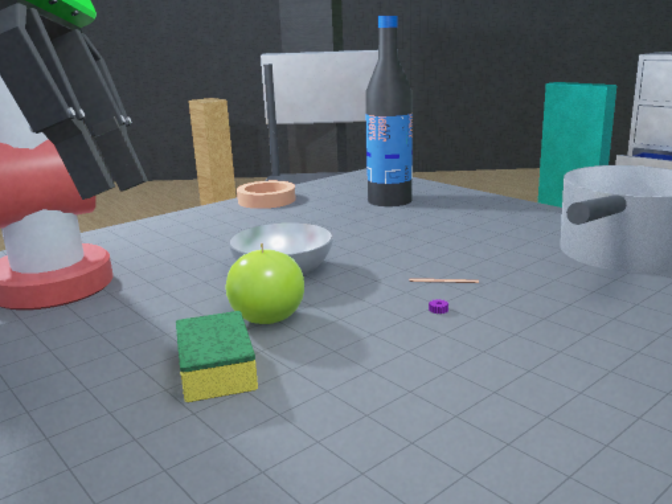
Operator: What's the range from the camera to the bowl at pixel 286,242?
[1] 45.8 centimeters
[2] 85.6 centimeters
Robot: 2
Operator: Which one is closer to the lens, the bottle at pixel 388,123 or the surface at 97,248, in this image?
[1] the bottle at pixel 388,123
[2] the surface at 97,248
Robot: 2
Operator: I'd like the distance from the camera to the sponge at pixel 216,356.
[1] 54.2 centimeters
[2] 12.9 centimeters
[3] 26.5 centimeters
[4] 110.8 centimeters
Robot: 1
Operator: Determine whether the surface at 602,183 or the pot at pixel 638,221 is closer to the camera.
[1] the pot at pixel 638,221
[2] the surface at 602,183
Robot: 1
Operator: Would the surface at 410,328 be more than 90 centimeters from the camera in this shot?
[1] Yes
[2] No
Robot: 2
